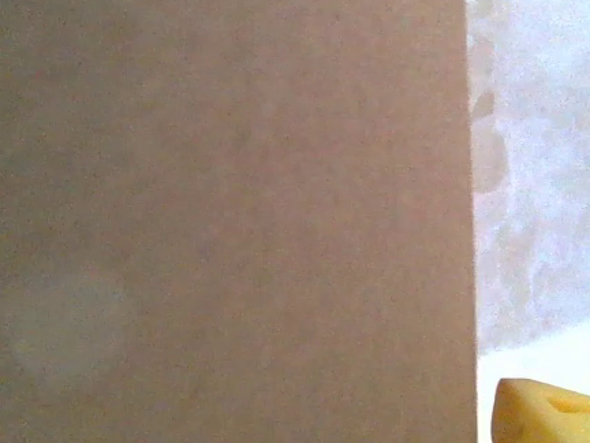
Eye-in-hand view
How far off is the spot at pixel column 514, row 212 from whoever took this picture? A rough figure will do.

21cm.

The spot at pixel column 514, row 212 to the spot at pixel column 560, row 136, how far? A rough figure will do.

3cm.

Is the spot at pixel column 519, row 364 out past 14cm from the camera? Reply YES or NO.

YES.

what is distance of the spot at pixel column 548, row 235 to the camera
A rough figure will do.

21cm.

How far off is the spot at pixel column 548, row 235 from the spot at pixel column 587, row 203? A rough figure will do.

2cm.

